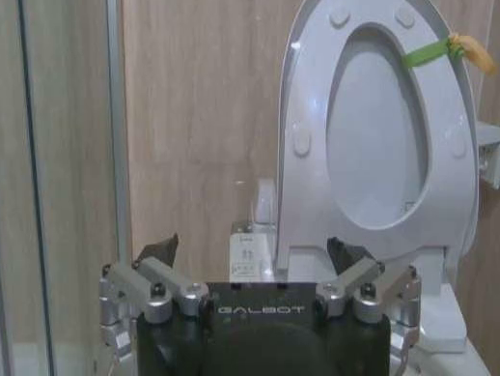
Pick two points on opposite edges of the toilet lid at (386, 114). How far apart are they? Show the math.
Real span: about 37.0 cm
Opposite edges: (280, 114), (473, 114)
Span in pixels = 473 - 280 = 193 px
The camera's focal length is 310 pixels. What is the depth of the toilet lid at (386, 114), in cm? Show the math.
Distance = focal length * real span / span in pixels = 310 * 37.0 / 193 = 59.4 cm
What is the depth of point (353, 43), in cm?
63.2
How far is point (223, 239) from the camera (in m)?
0.967
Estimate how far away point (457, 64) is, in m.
0.604
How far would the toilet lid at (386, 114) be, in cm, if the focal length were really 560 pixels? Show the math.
Distance = focal length * real span / span in pixels = 560 * 37.0 / 193 = 107.4 cm
